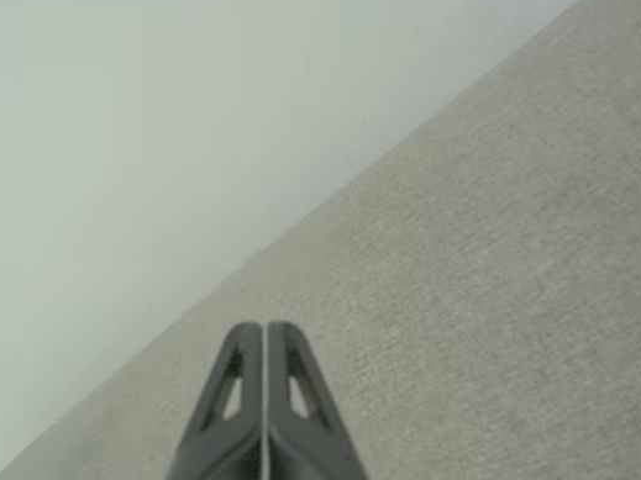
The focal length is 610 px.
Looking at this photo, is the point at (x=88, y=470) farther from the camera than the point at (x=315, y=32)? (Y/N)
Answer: N.
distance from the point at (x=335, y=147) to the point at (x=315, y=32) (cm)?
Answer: 11.9
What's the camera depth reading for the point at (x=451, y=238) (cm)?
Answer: 32.5
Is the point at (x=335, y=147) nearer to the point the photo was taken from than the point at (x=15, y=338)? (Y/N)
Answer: Y.
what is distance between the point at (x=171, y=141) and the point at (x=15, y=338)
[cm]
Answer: 40.3
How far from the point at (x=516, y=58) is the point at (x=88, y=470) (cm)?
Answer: 44.5
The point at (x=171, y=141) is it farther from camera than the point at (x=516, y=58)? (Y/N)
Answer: Y.
